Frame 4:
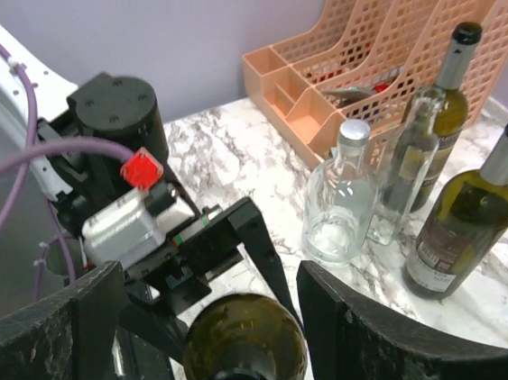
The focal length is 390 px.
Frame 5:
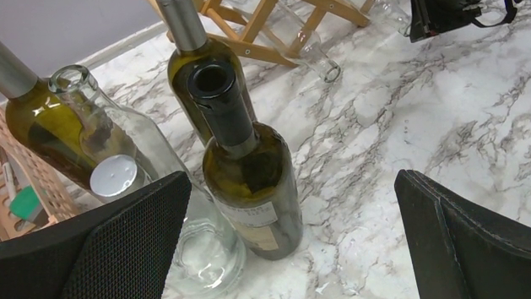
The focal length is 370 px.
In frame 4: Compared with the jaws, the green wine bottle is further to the right in the image.
